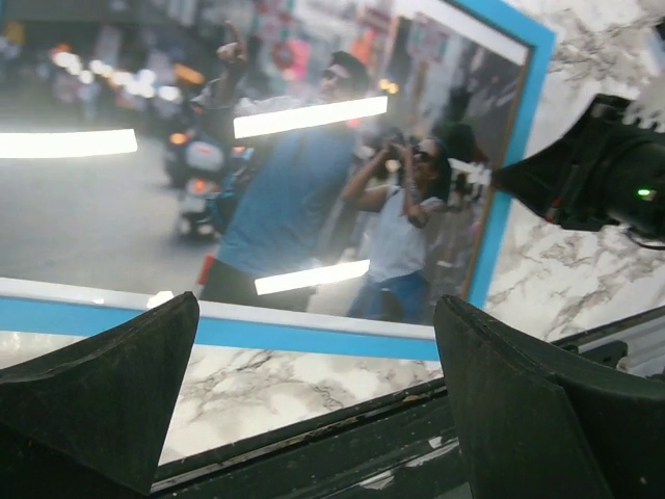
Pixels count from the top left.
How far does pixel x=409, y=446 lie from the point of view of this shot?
0.436 m
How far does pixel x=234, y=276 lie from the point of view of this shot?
0.312 m
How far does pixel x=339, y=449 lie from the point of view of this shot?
0.399 m
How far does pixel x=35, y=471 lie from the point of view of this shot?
0.068 m
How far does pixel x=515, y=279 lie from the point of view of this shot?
0.453 m
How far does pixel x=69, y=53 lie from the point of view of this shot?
0.255 m
